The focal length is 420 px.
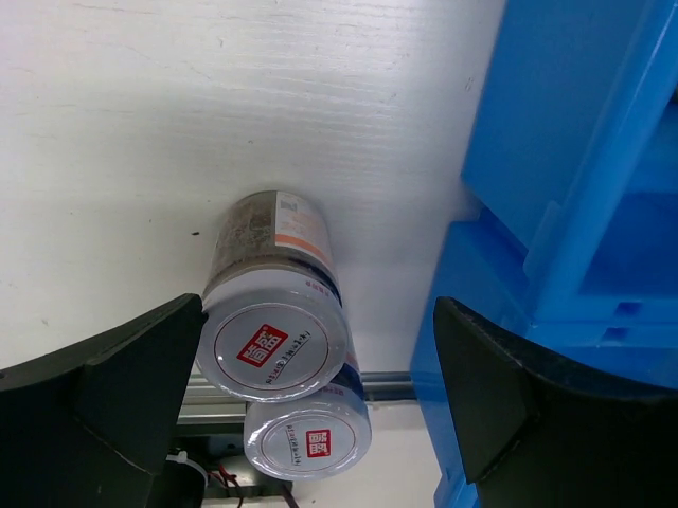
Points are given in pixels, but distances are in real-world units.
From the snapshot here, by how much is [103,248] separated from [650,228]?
29.0 centimetres

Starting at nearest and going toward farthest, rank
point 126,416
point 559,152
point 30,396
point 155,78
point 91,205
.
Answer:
point 30,396, point 126,416, point 559,152, point 155,78, point 91,205

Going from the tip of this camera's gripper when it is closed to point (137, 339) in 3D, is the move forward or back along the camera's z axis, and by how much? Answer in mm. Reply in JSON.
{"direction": "back", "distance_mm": 48}

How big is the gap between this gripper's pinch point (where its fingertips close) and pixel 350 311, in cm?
13.0

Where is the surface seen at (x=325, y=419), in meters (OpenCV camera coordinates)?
(-0.002, 0.072, 0.183)

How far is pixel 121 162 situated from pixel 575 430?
0.219 m

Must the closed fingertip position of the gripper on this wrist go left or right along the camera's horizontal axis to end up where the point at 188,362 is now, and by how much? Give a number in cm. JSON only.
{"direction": "left", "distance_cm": 4.2}

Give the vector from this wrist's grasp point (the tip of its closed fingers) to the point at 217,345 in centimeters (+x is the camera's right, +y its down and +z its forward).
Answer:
(-3.7, 1.6, 0.6)

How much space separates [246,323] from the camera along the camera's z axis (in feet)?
0.497

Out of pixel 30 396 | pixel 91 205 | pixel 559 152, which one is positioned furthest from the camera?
pixel 91 205

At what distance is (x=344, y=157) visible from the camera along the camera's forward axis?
0.726 feet

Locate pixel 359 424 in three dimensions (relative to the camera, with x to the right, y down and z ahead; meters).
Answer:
(0.013, 0.076, 0.189)

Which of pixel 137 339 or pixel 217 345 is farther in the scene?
pixel 217 345

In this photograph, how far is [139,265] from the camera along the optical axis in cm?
24.1

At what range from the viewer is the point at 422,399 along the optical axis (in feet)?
0.913

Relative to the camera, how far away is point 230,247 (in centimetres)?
17.4

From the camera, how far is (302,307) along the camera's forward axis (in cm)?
15.1

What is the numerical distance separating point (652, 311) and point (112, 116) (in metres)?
0.243

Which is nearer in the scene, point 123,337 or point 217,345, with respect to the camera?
point 123,337

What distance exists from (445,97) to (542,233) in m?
0.100

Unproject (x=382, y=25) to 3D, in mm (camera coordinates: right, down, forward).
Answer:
(24, -107, 190)

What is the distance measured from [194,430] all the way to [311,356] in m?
0.203

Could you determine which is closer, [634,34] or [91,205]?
[634,34]

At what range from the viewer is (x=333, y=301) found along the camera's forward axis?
0.525 feet

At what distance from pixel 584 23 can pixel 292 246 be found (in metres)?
0.126

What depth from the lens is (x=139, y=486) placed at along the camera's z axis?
0.104 meters

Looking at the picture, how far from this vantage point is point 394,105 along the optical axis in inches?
8.26
